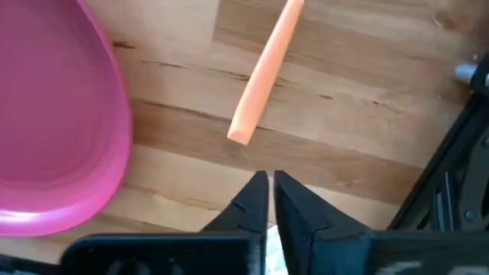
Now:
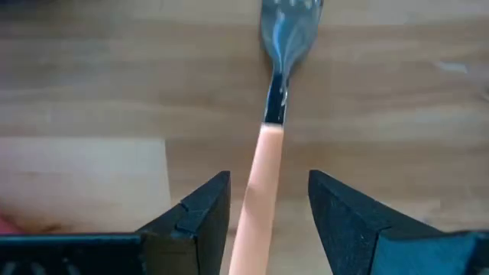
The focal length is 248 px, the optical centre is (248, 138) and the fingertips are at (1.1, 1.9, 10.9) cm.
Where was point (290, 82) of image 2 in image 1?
out of view
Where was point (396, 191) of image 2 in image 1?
[364, 75]
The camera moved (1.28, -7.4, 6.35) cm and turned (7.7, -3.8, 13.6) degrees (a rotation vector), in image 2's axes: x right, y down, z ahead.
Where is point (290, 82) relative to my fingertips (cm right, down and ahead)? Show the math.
Same point in image 1: out of view, so can't triangulate
Depth ≈ 11.4 cm
Right of the camera = (x - centre x) × depth / focal length = (290 - 248) × 11.4 / 248 = 1.9 cm
Down from the camera = (y - centre y) × depth / focal length = (82 - 138) × 11.4 / 248 = -2.6 cm
Offset = (right, down, depth) - fingertips = (1.9, -2.6, 11.4) - (1.1, 1.9, 10.9) = (0.8, -4.5, 0.5) cm
Between the fingers? no
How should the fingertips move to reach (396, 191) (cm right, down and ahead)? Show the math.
Same point in image 1: (364, 75)
Lens distortion: small
Corrected for the turn = (364, 75) rotated by (-7.7, 3.8, -13.6) degrees = (366, 81)
Shift in y = 81 - 191 = -110 px
Pixels from centre = 81 - 138 = -57 px
Depth = (focal length × move down - pixels from centre × move ahead) / shift = (248 × (-7.4) - (-57) × 6.35) / (-110) = (-1835.2 - (-361.95)) / (-110) = -1473.25 / (-110) = 13.4 cm
Right of the camera = (x - centre x) × depth / focal length = (396 - 248) × 13.4 / 248 = 8.0 cm
Down from the camera = (y - centre y) × depth / focal length = (191 - 138) × 13.4 / 248 = 2.9 cm
Offset = (right, down, depth) - fingertips = (8.0, 2.9, 13.4) - (1.1, 1.9, 10.9) = (6.9, 1.0, 2.5) cm
Between the fingers? no
